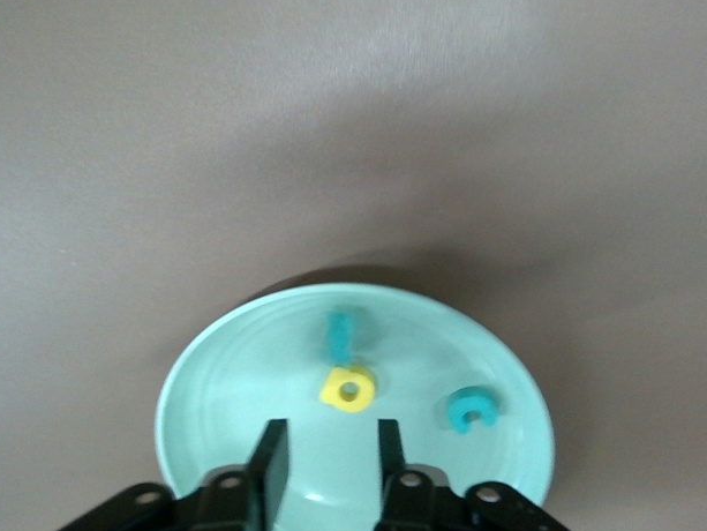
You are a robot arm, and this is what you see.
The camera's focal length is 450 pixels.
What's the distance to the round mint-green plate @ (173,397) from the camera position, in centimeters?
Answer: Maybe 22.0 centimeters.
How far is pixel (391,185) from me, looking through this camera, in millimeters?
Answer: Roughly 202 millimeters from the viewpoint.
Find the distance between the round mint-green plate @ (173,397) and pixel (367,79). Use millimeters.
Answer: Looks like 175 millimeters.
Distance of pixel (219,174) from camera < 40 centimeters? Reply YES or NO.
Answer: YES.
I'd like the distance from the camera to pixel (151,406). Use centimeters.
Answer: It's about 25.5 centimeters away.
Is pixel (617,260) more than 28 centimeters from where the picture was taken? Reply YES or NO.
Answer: NO.
